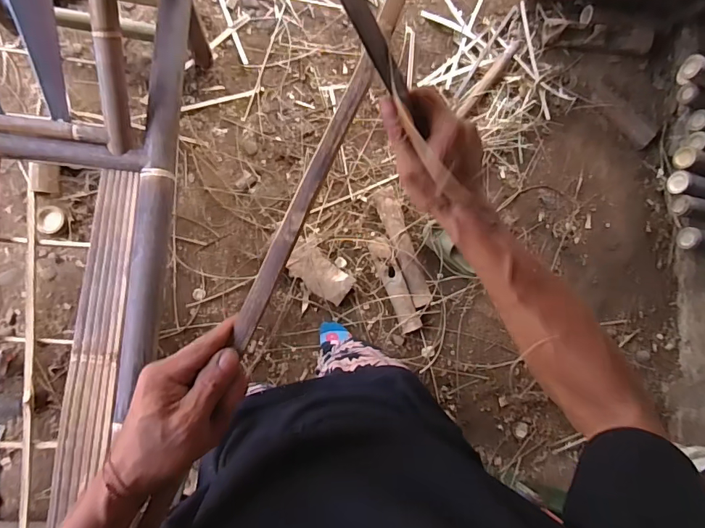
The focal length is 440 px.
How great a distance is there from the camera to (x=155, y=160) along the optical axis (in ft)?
3.451

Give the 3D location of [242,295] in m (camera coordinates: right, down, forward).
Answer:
(-0.326, 0.095, 1.345)

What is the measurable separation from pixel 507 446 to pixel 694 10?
158.9 cm

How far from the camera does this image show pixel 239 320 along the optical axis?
1.169 feet

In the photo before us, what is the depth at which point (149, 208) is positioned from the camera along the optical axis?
103.0 centimetres

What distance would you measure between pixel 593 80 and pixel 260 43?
115.2 centimetres

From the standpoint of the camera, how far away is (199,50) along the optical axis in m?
1.376

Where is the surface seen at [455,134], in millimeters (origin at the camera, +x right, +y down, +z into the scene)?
(85, -107, 363)

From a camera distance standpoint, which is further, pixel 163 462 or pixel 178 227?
pixel 178 227

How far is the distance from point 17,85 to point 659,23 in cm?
208.8

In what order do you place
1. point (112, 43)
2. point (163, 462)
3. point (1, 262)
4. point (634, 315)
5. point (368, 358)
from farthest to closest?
point (634, 315) > point (1, 262) > point (112, 43) > point (368, 358) > point (163, 462)

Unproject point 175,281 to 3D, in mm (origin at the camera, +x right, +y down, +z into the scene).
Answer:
(-522, 53, 1344)

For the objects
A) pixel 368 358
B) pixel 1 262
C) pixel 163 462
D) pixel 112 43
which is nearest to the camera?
pixel 163 462

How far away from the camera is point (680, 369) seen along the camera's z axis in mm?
1450

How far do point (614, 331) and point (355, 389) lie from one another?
124.3 centimetres

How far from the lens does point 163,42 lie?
3.571 ft

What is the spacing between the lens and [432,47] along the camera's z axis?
59.65 inches

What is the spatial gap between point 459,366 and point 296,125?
0.931m

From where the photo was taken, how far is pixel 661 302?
1.484m

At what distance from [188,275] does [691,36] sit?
6.143ft

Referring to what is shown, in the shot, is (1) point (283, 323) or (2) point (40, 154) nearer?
(2) point (40, 154)

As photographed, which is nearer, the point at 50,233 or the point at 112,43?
the point at 112,43

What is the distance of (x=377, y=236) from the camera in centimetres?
141.3
